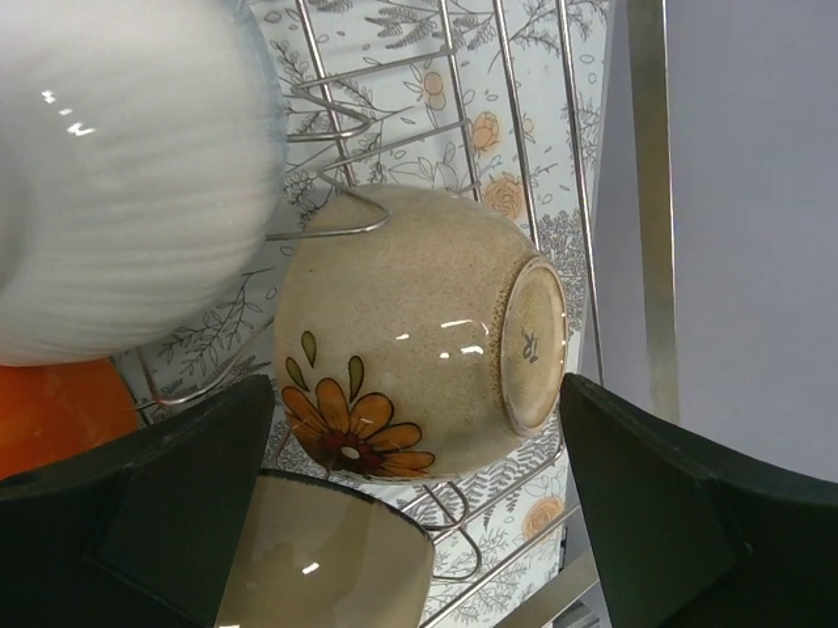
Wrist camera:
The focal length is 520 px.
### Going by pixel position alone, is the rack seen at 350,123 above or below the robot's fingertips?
Above

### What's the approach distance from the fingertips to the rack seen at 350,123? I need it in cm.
About 13.4 cm

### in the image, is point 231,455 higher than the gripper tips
No

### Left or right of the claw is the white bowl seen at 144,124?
Left

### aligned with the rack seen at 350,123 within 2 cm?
No

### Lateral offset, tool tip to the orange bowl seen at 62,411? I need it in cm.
Left 10.1 cm

